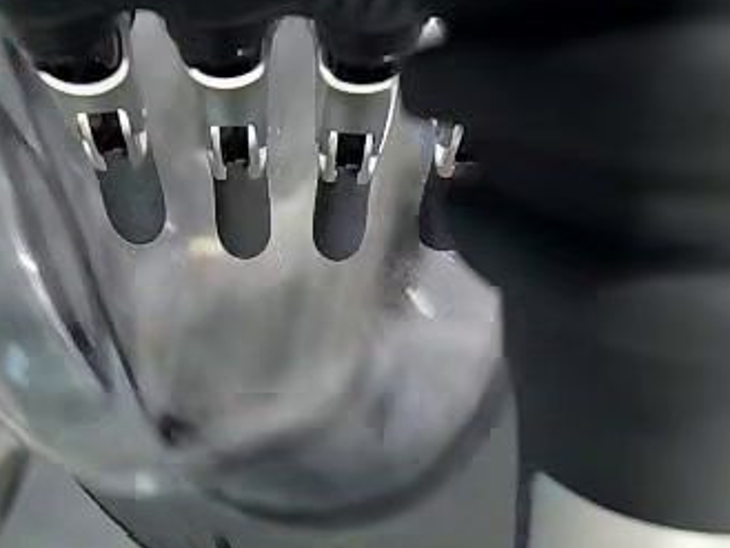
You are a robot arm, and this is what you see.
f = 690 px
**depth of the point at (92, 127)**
0.143m

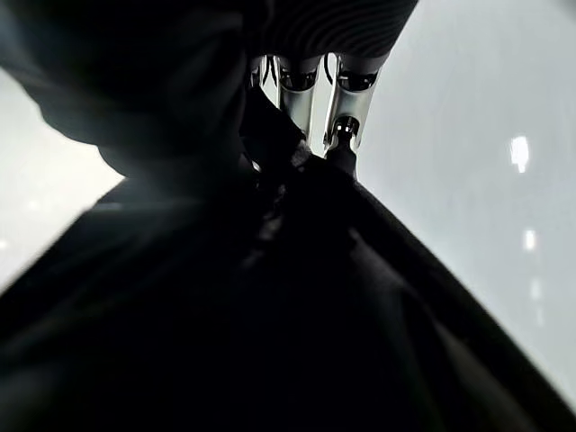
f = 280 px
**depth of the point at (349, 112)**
0.130m

